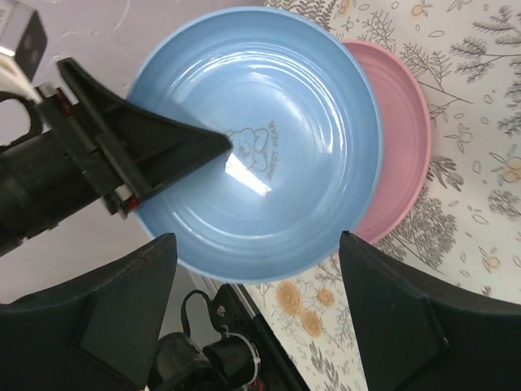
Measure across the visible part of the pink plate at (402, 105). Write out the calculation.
Real size ≈ 14.7 cm
Edge pixels: (384, 50), (395, 226)
Size in pixels = √((395 - 384)² + (226 - 50)²) = 176 px
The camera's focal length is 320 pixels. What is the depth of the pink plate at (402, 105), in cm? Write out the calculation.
Distance from the camera = focal length · real size / size in pixels = 320 · 14.7 / 176 = 26.7 cm
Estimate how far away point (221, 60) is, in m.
0.246
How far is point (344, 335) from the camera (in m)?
0.326
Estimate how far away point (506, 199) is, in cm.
22.3
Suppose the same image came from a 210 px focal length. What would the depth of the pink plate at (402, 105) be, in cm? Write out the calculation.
Distance from the camera = focal length · real size / size in pixels = 210 · 14.7 / 176 = 17.5 cm
